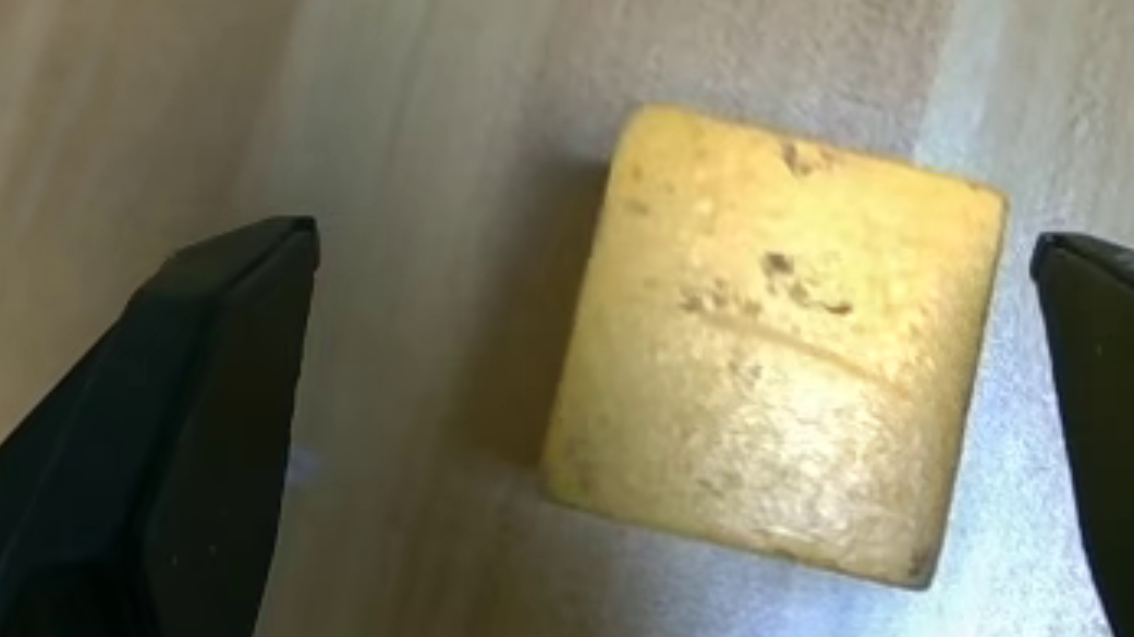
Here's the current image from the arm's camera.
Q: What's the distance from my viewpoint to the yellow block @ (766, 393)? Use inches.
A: That's 5 in.
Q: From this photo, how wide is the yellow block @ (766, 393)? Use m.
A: Approximately 0.04 m.
